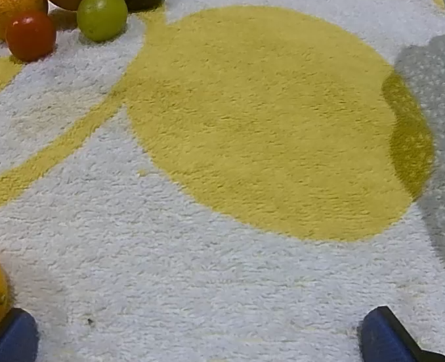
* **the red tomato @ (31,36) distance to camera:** 7.2 inches
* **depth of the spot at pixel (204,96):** 6.8 inches
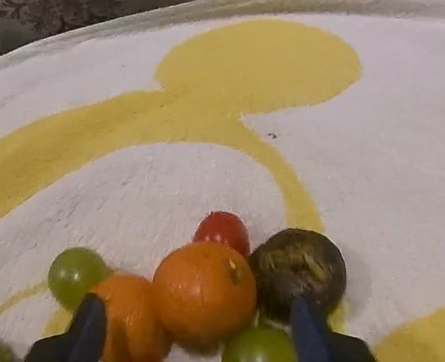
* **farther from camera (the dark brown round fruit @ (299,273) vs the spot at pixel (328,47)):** the spot at pixel (328,47)
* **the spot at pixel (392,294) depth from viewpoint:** 6.0 inches
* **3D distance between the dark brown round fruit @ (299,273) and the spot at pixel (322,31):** 8.8 inches
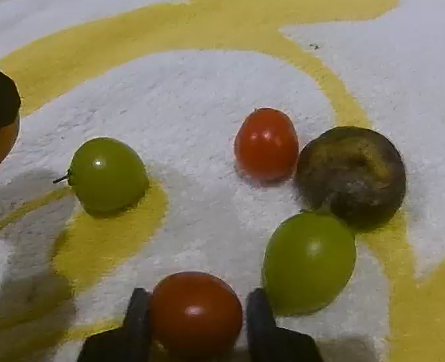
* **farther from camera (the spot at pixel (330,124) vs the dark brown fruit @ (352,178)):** the spot at pixel (330,124)
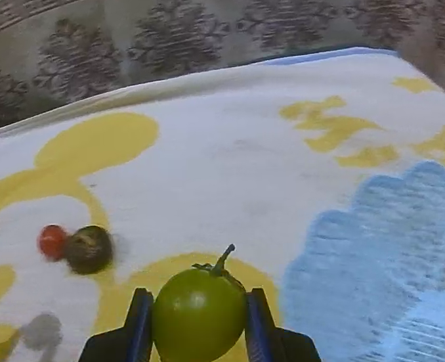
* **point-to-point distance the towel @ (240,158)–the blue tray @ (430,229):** 7.0 inches
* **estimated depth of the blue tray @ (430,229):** 8.6 inches
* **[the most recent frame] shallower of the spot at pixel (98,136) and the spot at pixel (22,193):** the spot at pixel (22,193)
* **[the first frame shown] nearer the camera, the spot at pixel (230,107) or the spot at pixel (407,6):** the spot at pixel (230,107)
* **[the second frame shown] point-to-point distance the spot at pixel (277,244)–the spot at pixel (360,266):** 1.6 inches
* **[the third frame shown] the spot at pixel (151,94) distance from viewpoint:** 7.8 inches
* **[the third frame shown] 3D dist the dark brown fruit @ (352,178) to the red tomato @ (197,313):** 2.6 inches
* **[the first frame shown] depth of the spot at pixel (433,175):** 5.6 inches
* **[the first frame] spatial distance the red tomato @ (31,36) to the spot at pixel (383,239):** 7.4 inches
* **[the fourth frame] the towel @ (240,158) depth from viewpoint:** 13.8 inches
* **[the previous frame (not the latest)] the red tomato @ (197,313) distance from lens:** 4.3 inches
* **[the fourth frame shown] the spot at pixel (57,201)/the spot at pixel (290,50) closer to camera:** the spot at pixel (57,201)
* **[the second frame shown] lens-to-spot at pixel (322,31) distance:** 11.8 inches
